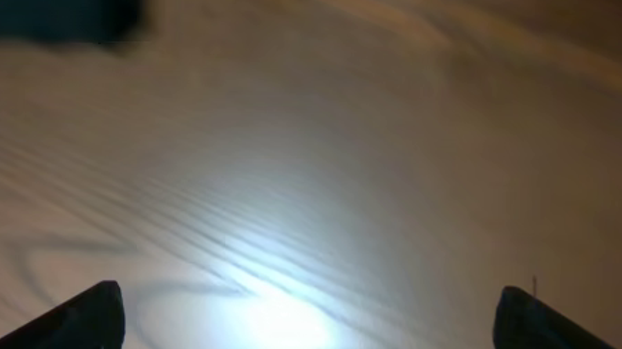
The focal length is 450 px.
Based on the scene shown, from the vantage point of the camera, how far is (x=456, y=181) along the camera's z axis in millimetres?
253

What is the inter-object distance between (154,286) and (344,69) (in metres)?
0.19

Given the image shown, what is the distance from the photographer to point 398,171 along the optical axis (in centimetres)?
25.9

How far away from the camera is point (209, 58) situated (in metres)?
0.28

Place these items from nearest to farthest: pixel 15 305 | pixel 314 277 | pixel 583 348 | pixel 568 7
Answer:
pixel 583 348 < pixel 568 7 < pixel 314 277 < pixel 15 305

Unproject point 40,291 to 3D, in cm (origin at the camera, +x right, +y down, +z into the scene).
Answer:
(-19.4, 8.4, 32.2)

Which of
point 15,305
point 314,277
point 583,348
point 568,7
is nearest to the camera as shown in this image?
point 583,348

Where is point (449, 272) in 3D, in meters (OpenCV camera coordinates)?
(0.079, 0.056, 0.259)

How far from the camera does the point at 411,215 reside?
0.26 m

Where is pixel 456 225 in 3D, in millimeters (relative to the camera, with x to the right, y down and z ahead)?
(82, 29, 255)

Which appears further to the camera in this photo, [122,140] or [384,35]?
[122,140]

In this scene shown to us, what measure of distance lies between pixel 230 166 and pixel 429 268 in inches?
5.28

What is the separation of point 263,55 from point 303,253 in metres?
0.12

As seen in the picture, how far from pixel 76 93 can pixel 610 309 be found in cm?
34.9

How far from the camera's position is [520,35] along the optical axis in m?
0.24

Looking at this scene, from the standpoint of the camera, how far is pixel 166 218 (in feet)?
0.96

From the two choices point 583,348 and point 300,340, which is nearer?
point 583,348

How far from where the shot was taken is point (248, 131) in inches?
10.87

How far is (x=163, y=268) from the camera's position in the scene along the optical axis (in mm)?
299

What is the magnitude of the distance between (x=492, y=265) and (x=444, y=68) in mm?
114

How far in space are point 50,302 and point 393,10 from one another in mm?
306

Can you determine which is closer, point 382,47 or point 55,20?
point 382,47

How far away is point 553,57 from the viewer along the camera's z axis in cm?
23.5
